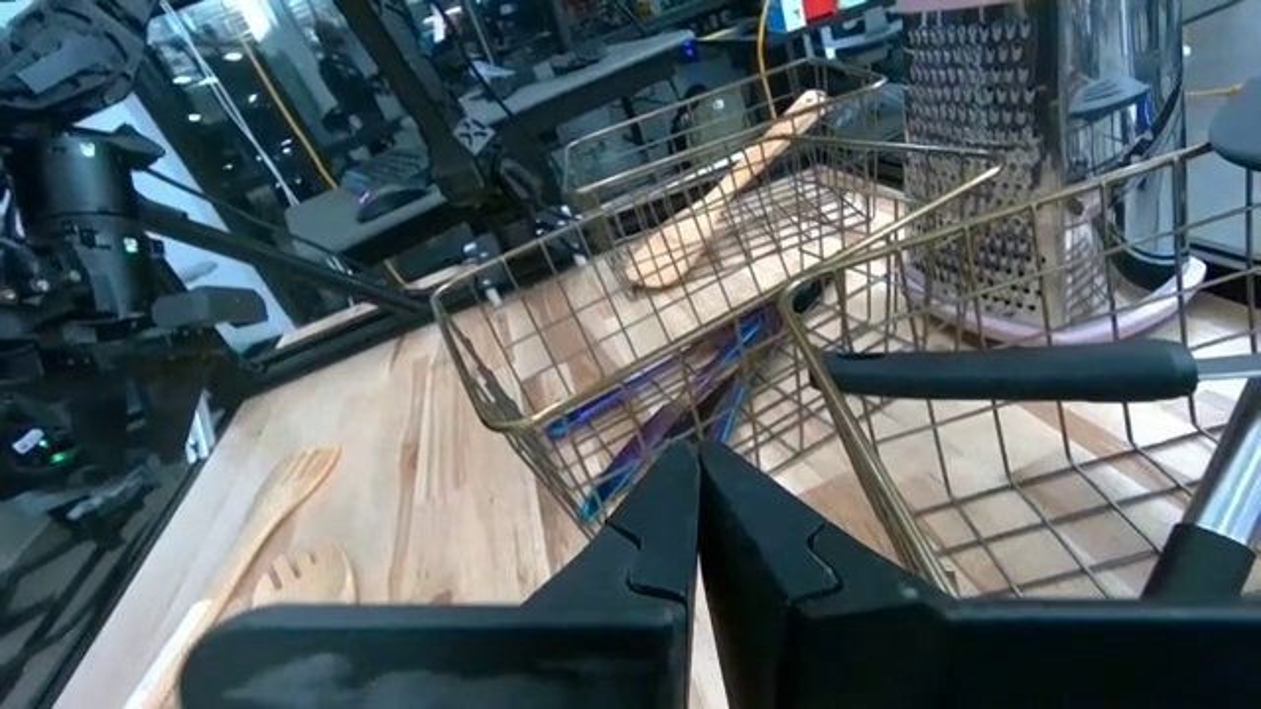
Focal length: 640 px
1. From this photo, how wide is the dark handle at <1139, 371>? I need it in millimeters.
Looks like 17 mm.
